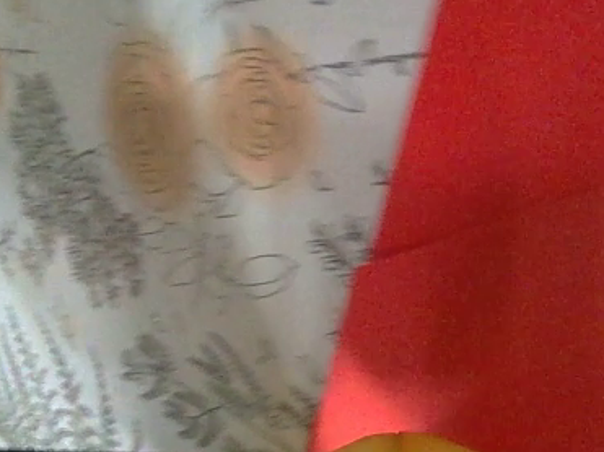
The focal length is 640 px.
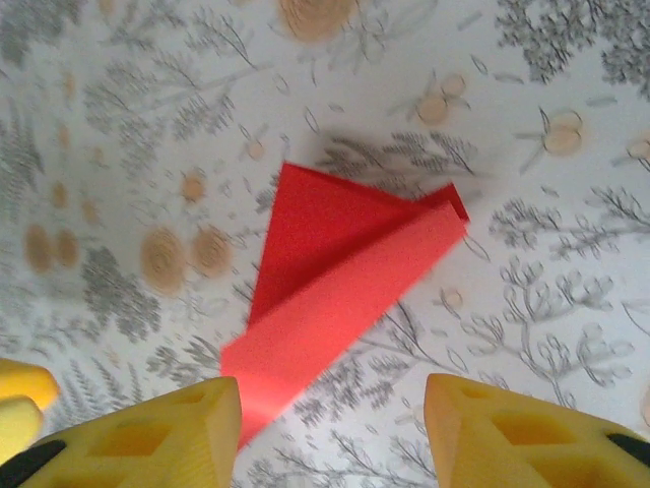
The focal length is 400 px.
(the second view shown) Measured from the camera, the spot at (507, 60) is one hundred forty-three millimetres away.
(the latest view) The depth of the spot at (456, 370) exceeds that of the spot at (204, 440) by ninety-five millimetres.
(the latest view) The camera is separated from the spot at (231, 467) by eighty-six millimetres.
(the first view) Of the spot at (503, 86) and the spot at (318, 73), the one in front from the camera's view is the spot at (503, 86).
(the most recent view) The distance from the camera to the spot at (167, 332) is two hundred forty-nine millimetres.
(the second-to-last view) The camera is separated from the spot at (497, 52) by seventy-eight millimetres.
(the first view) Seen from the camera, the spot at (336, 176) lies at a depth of one hundred seven millimetres.
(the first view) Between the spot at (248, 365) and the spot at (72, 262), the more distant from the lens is the spot at (72, 262).
